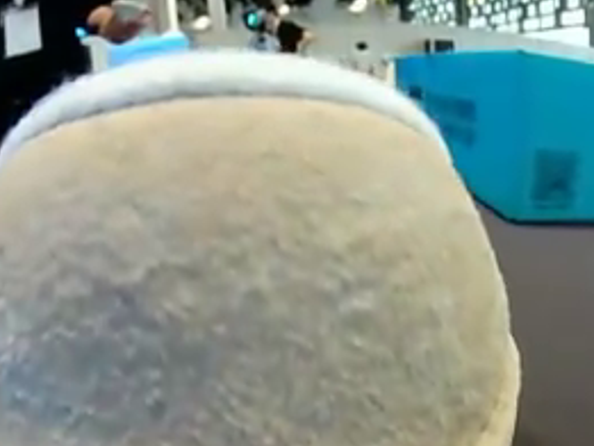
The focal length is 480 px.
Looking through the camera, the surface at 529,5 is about 4.933 m away.
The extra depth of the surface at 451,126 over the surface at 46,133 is 0.427 m.
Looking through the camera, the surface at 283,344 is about 0.043 m away.
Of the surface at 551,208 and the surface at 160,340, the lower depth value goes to the surface at 160,340.
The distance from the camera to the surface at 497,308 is 0.052 m.
